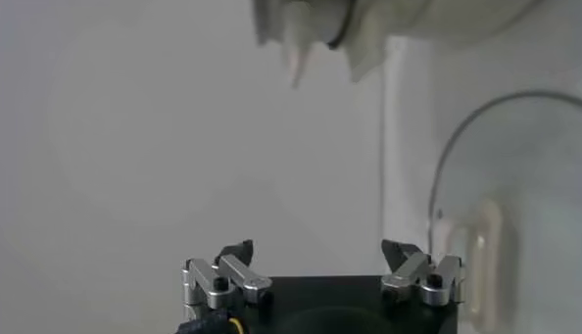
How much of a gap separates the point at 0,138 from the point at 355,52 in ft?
2.040

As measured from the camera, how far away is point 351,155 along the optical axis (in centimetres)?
60.6

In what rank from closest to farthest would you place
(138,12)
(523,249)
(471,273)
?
(523,249)
(471,273)
(138,12)

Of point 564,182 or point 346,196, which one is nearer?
point 564,182

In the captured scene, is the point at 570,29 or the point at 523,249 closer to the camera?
the point at 570,29

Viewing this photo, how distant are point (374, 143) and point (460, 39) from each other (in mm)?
272

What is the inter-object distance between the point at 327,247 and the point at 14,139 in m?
0.582

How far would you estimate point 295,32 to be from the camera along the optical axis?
22.5cm

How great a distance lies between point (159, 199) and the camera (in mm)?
585

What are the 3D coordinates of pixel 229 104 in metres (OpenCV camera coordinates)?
(-0.110, -0.113, 0.584)

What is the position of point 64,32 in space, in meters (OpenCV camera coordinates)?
(-0.384, -0.227, 0.554)

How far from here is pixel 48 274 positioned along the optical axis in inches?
22.72

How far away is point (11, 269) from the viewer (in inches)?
22.49

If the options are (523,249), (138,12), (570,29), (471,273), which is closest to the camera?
(570,29)

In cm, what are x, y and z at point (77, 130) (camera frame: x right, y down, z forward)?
(-37.0, -6.3, 56.7)

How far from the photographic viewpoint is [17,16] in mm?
547

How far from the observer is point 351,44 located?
0.256 m

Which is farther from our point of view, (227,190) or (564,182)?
(227,190)

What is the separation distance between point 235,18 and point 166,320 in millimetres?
567

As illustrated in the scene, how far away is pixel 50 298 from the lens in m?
0.580

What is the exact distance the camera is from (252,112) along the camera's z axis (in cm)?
58.8

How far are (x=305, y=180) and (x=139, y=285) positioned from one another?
1.179 feet

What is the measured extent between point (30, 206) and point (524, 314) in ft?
2.363
